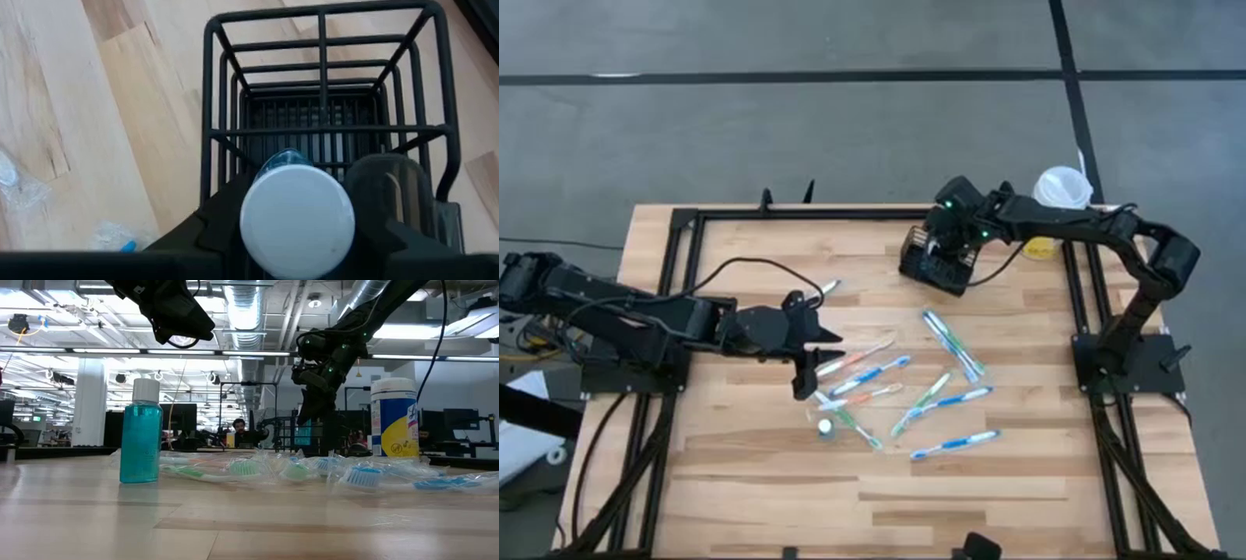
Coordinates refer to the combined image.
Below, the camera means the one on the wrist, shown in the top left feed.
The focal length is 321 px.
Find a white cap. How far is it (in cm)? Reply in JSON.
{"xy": [297, 219], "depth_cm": 6.3}
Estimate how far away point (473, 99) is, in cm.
18.8
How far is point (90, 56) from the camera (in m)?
0.23
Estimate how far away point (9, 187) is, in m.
0.21
